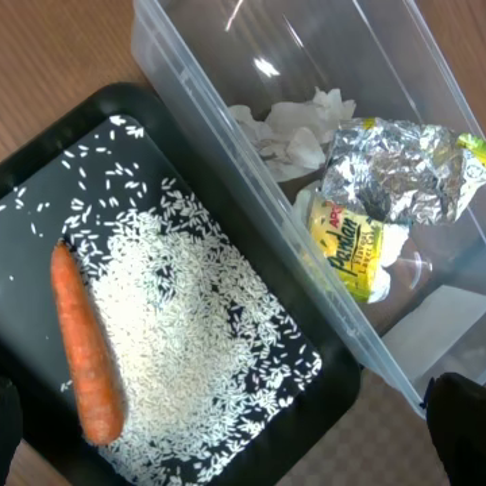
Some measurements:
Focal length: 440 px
Input: Suppose two grippers wait at opposite side edges of the image. Which one, left or right, has the shorter reach to the carrot?
Output: left
Input: In an upside-down mirrored copy of this picture, flipped only top to bottom, which half holds the carrot: right or left?
Output: left
